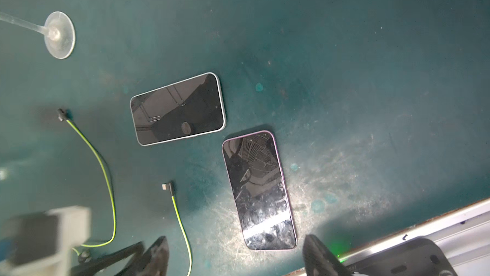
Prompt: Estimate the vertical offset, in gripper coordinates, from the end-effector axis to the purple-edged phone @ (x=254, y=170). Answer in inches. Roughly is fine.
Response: Shift 2 inches down.

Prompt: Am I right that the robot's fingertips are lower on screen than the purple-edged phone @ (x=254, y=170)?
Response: Yes.

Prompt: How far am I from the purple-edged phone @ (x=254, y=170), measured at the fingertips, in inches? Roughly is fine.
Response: Looks like 6 inches.

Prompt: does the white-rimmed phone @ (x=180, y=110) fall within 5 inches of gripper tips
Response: no

